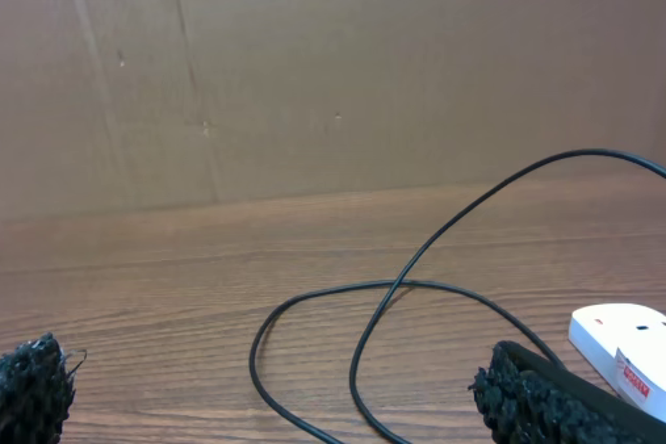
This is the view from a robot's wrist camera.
Work out how far the gripper fingertips are from the white adapter at <645, 352>. -> I estimate 266 mm.
